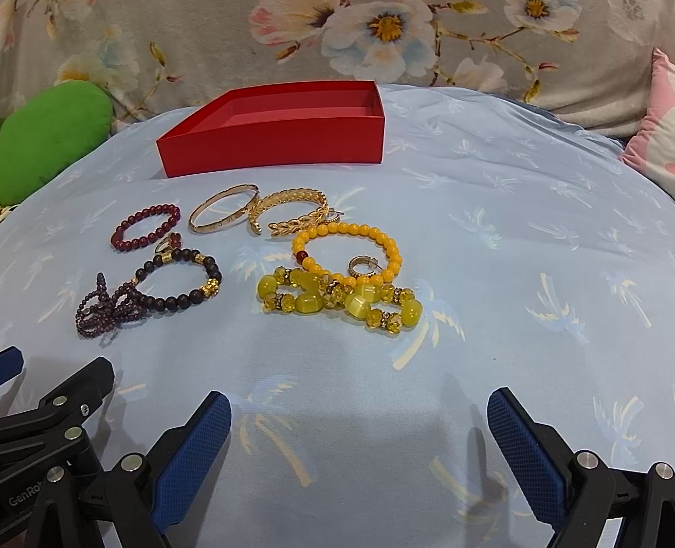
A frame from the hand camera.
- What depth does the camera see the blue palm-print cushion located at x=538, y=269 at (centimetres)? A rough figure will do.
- 18 cm
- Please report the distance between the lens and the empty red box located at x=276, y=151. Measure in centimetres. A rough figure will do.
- 29 cm
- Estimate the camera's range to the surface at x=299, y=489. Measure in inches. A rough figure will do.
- 4 in
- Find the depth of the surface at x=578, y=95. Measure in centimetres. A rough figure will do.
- 46 cm
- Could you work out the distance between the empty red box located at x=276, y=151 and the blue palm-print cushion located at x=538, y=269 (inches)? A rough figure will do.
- 10 in
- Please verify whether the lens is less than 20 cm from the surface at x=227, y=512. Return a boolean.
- true
